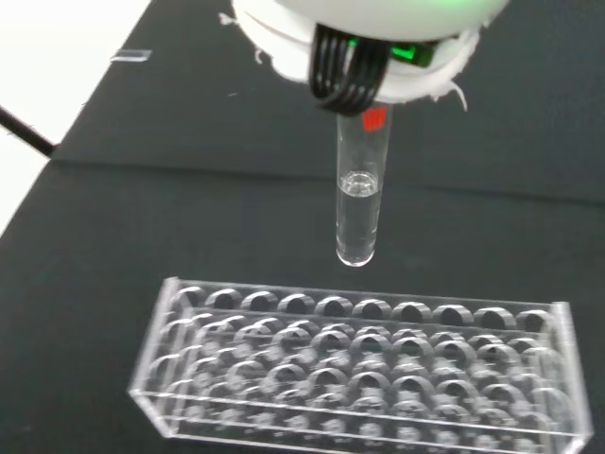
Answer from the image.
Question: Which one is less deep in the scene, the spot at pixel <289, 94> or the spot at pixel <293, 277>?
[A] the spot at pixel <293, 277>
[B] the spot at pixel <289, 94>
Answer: [A]

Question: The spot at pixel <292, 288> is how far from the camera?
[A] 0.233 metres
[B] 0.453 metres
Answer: [B]

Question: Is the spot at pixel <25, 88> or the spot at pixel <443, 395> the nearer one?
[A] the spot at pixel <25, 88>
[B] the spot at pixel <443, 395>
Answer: [B]

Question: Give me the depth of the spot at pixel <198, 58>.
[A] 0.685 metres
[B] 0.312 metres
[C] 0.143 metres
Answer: [A]

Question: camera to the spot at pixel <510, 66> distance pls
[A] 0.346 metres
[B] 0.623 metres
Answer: [B]

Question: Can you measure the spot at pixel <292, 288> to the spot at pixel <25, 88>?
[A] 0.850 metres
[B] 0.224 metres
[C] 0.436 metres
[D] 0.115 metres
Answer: [C]

